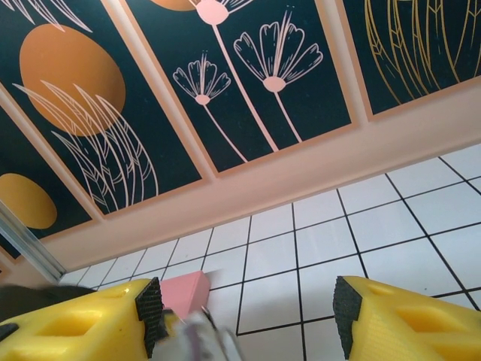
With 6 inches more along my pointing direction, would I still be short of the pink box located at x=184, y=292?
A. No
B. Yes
B
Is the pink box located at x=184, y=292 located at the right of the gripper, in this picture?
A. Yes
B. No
B
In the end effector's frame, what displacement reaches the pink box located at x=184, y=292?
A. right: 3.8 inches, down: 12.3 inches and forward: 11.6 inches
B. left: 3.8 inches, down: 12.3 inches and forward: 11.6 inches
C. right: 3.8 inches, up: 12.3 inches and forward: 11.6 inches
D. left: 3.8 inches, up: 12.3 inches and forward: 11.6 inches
B
